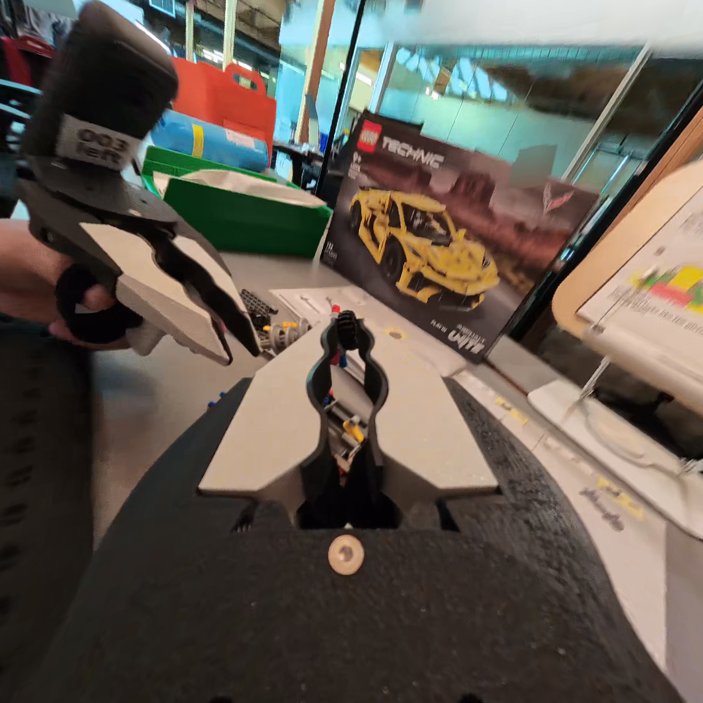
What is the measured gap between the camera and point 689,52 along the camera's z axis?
244.4 cm

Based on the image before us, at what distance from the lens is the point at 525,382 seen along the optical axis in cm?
48.7

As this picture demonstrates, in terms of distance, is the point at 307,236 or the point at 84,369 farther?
the point at 307,236

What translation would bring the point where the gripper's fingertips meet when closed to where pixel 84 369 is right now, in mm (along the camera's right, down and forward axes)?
(-204, 29, 74)

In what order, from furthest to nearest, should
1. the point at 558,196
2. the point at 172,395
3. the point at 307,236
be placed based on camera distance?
the point at 307,236 > the point at 558,196 > the point at 172,395

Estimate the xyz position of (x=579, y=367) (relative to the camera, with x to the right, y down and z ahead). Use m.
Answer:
(1.958, 0.137, 2.537)

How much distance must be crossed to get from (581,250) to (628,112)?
3.50 m

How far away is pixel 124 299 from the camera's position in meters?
0.15

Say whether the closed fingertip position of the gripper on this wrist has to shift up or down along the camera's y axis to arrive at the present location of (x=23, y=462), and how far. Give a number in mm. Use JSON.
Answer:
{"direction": "down", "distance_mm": 76}

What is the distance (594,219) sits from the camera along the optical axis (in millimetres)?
2057

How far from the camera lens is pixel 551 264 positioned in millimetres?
389

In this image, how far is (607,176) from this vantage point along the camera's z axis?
352.9cm

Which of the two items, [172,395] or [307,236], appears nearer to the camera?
[172,395]

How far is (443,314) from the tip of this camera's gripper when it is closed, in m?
0.38

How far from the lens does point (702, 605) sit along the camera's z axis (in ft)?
0.83

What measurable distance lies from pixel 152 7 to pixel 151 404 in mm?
7195

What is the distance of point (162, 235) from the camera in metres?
0.20

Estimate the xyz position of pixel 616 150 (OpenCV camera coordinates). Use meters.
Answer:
(3.068, -2.326, 3.416)

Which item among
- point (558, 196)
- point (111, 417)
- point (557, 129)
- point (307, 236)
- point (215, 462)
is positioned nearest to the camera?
point (215, 462)

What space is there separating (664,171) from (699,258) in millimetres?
2016

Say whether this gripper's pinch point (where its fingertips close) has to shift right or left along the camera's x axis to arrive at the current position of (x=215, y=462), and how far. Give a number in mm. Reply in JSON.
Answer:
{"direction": "left", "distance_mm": 31}

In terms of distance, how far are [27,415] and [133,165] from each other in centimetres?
74.8

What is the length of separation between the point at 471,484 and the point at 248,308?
0.37 m

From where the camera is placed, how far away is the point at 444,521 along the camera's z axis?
0.199 feet

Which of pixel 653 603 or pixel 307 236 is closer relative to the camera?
pixel 653 603

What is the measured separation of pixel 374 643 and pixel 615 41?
4.66 metres

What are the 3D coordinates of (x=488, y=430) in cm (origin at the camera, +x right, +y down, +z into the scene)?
(3.6, 2.1, 7.7)
